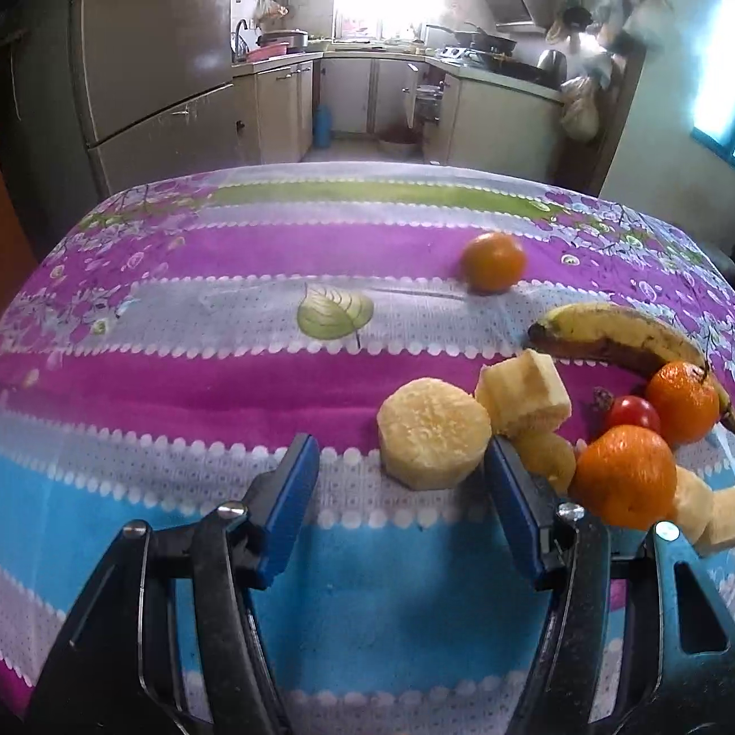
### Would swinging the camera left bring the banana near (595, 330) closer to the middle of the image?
No.

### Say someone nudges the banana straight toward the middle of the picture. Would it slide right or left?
Left.

